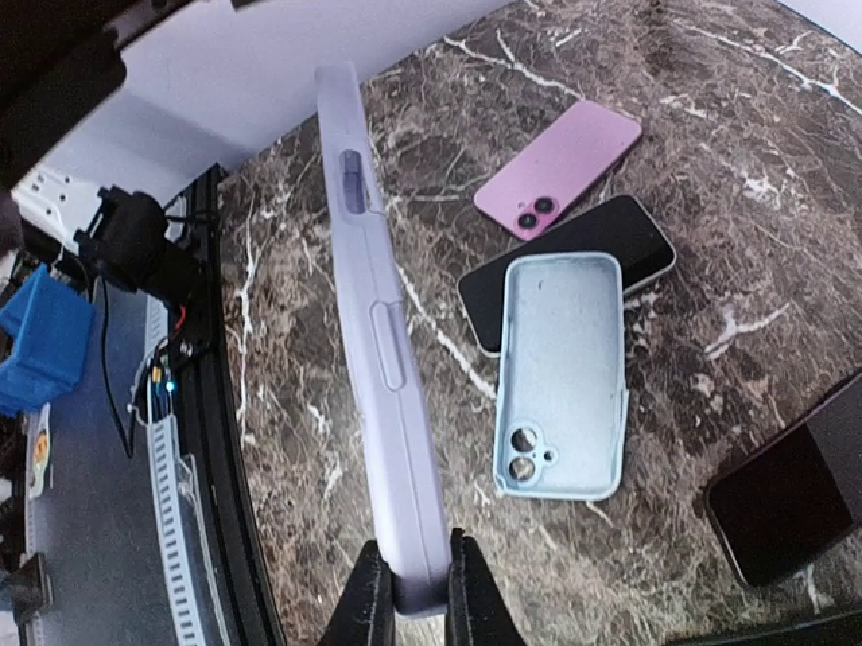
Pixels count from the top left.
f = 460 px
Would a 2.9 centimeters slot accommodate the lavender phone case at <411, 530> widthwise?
yes
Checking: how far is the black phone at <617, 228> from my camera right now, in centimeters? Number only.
29.1
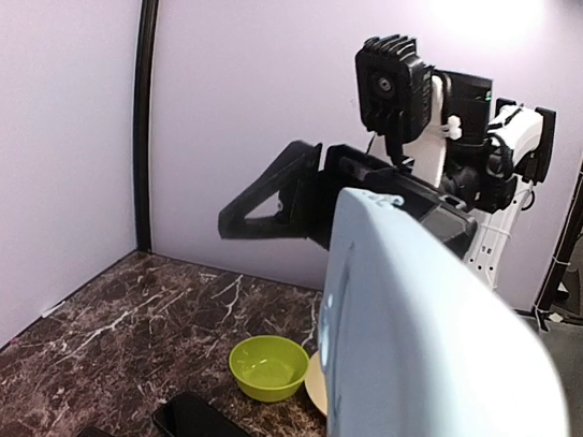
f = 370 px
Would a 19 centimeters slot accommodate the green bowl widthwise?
yes
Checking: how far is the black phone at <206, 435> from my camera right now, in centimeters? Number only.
40.8
